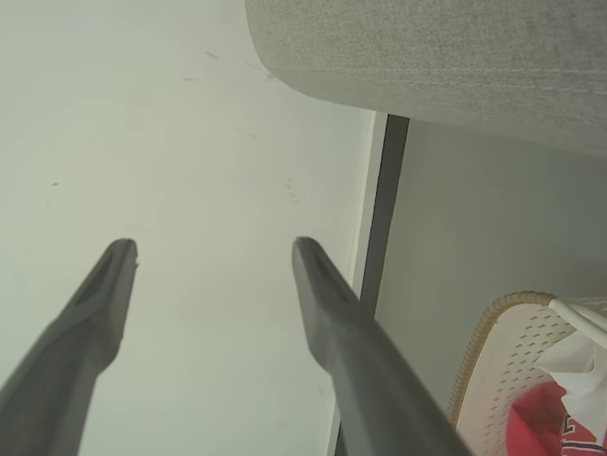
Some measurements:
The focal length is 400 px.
Which one's nearer, the point at (x=154, y=45) or the point at (x=466, y=226)?
the point at (x=154, y=45)

How far is the point at (x=393, y=243) from me, looking through this camera?
825 millimetres

The point at (x=137, y=1) or the point at (x=466, y=83): which one is nearer the camera?
the point at (x=466, y=83)

Checking: how far is the point at (x=271, y=213) from my camera right now?
707 millimetres

Say the depth of the point at (x=475, y=243).
645 millimetres

